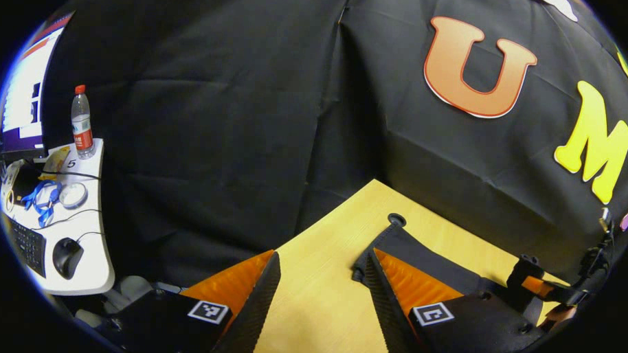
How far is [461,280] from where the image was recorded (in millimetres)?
365

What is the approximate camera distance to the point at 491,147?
0.417 metres

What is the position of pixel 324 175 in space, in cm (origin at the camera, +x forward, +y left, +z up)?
(80.4, -3.9, 0.4)

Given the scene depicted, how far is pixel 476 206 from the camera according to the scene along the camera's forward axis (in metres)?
0.494

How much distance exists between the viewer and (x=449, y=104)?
45.4cm

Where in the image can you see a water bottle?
[81, 123]

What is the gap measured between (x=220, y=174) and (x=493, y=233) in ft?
2.968

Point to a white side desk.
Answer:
(91, 259)

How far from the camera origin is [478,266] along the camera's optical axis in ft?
1.374

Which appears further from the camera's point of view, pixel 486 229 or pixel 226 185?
pixel 226 185

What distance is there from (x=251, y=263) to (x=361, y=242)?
35.4 cm

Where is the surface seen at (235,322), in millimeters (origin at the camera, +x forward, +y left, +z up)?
(66, 33, -67)

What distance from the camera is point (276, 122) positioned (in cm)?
64.9

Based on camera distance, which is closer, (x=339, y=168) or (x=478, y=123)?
(x=478, y=123)

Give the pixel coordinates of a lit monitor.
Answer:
[27,98]

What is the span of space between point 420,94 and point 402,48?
16.0 cm

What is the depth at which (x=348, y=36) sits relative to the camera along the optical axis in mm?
529

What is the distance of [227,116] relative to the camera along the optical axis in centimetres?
59.2

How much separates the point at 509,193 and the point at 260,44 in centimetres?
83.2
